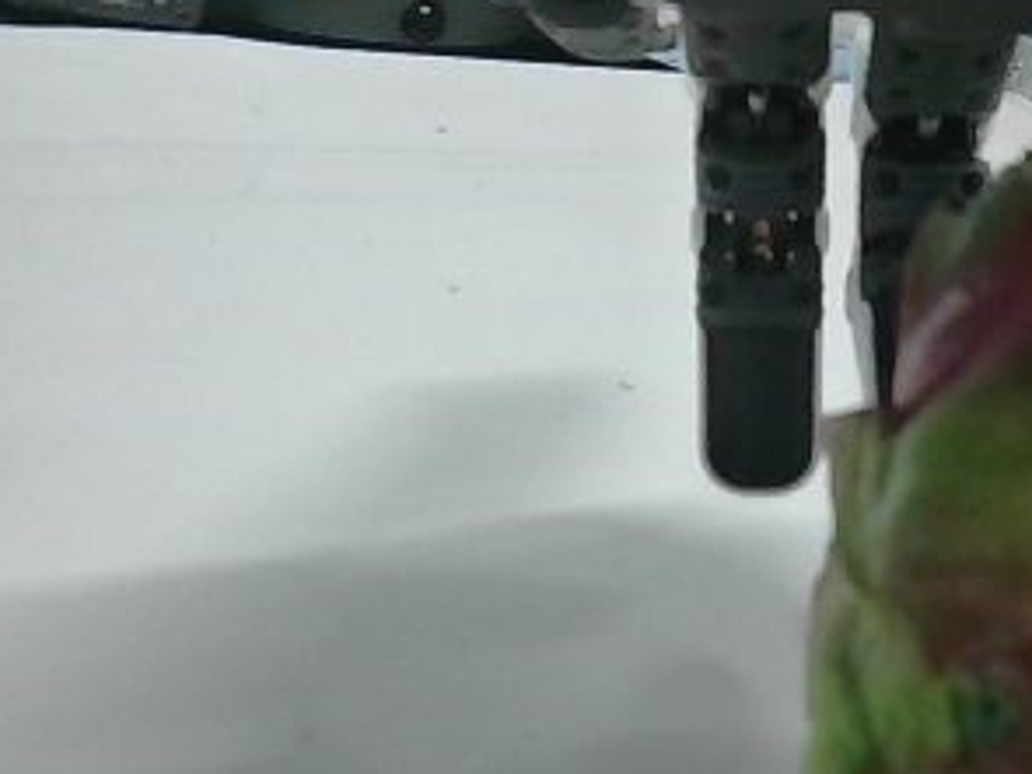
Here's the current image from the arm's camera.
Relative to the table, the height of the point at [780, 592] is 0.0 cm.
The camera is 11.5 cm above the table.
